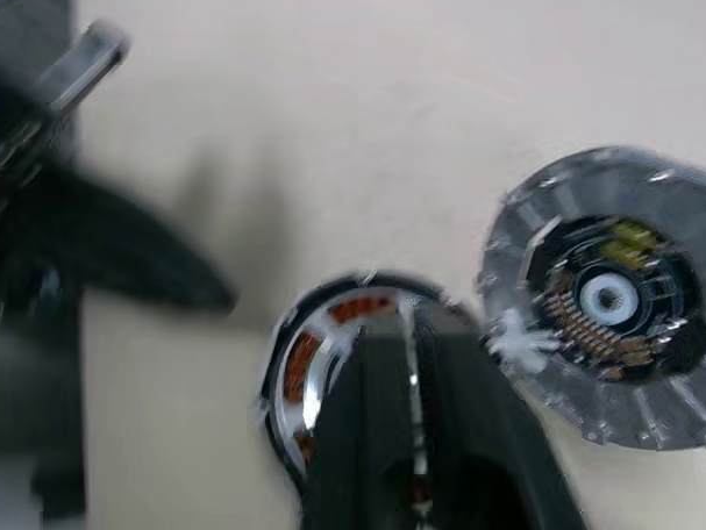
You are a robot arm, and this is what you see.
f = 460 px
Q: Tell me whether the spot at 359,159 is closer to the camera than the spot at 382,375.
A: No
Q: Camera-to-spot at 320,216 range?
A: The distance from the camera to the spot at 320,216 is 22.4 cm.
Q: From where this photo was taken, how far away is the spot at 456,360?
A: In camera coordinates, the spot at 456,360 has a depth of 7.2 cm.
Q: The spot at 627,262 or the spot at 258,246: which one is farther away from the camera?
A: Of the spot at 627,262 and the spot at 258,246, the more distant from the viewpoint is the spot at 258,246.
